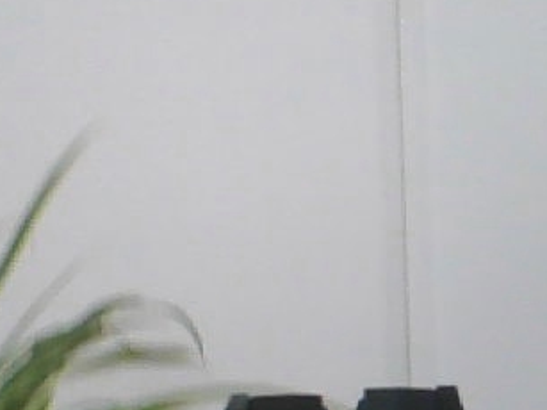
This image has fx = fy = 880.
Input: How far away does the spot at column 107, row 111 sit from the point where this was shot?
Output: 86.6 cm or so.
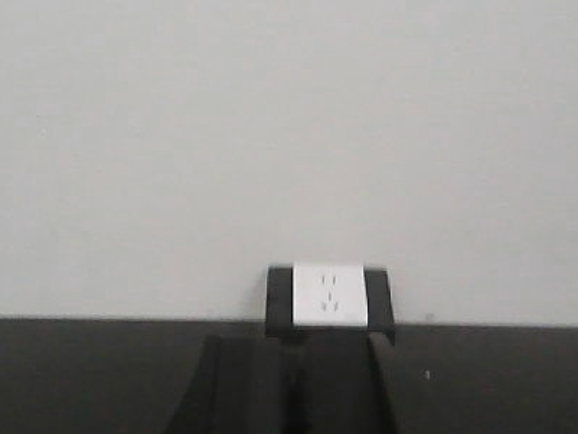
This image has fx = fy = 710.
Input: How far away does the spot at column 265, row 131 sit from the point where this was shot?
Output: 85.4 cm or so.
